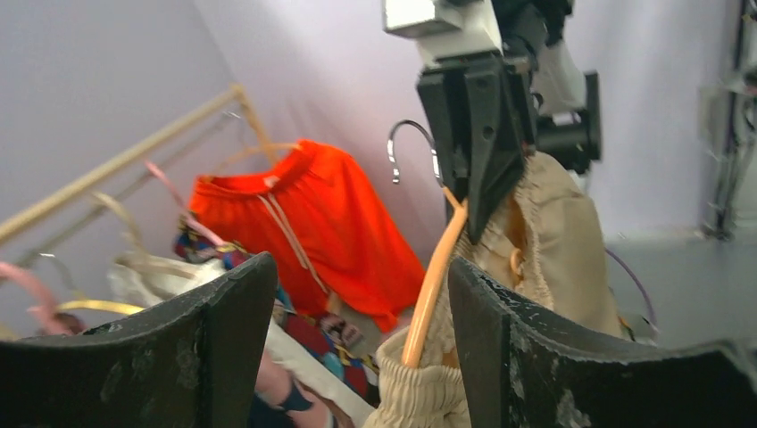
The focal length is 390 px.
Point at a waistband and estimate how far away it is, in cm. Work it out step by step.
Position in the image: (251, 185)
Edge pixels: (203, 195), (316, 154)
Apparent size = sqrt((316 - 203)^2 + (195 - 154)^2) = 120 px
Physical size ≈ 26.2 cm
Distance from the camera = focal length * physical size / apparent size = 390 * 26.2 / 120 = 85.2 cm
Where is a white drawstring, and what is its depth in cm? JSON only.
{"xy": [279, 218], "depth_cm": 84.8}
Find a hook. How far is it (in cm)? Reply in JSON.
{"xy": [413, 124], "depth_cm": 89.3}
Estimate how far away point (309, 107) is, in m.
0.984
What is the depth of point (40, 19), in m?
0.633
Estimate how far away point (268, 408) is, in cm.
39.2
